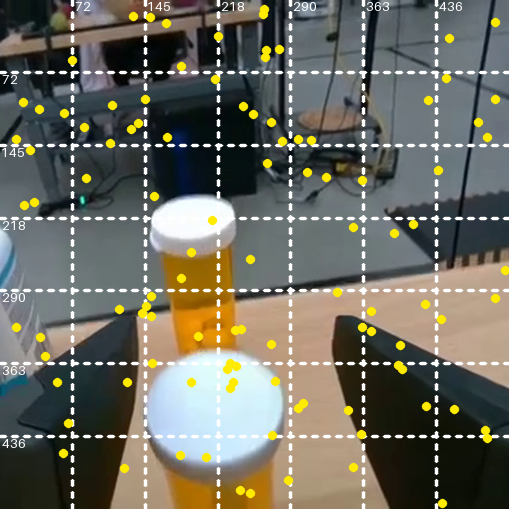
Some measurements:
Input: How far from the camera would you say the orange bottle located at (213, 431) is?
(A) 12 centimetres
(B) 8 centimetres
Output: (B)
